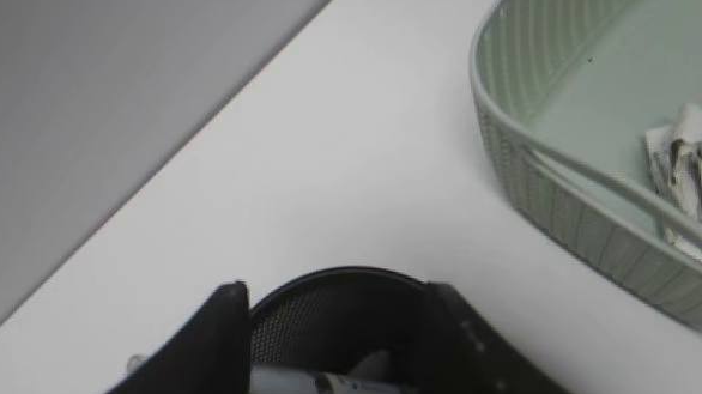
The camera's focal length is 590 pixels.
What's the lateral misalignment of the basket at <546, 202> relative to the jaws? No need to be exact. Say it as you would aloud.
Right eight centimetres

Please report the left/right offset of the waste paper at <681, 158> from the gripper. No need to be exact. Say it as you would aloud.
Right fourteen centimetres

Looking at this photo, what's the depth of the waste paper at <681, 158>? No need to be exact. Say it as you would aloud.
Twenty-three centimetres

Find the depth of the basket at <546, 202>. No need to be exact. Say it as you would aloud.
Twenty centimetres

